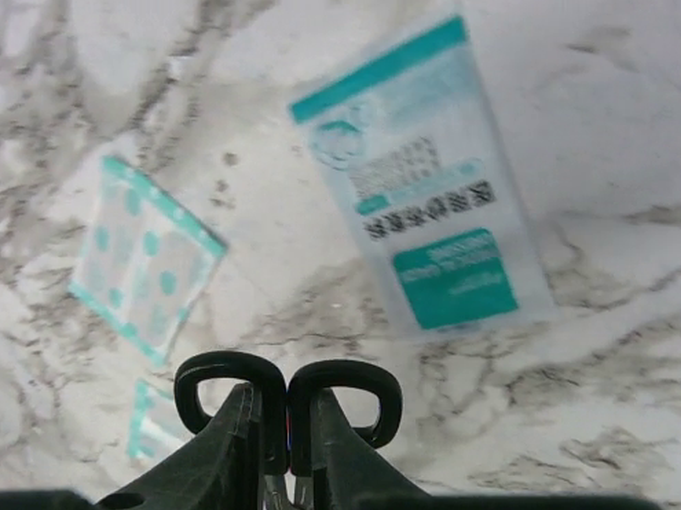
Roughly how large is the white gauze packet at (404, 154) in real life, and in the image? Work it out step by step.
Actual span ~ 9.9 cm
Opposite edges: (371, 49), (462, 332)
Span in the image = sqrt((462 - 371)**2 + (332 - 49)**2) = 297 px
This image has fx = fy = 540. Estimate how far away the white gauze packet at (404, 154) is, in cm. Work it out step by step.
Distance from the camera = focal length * actual span / span in the image = 540 * 9.9 / 297 = 18.0 cm
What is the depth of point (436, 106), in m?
0.164
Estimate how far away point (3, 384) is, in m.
0.359
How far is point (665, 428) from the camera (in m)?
0.182
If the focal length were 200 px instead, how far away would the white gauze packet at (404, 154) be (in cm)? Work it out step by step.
Distance from the camera = focal length * actual span / span in the image = 200 * 9.9 / 297 = 6.7 cm
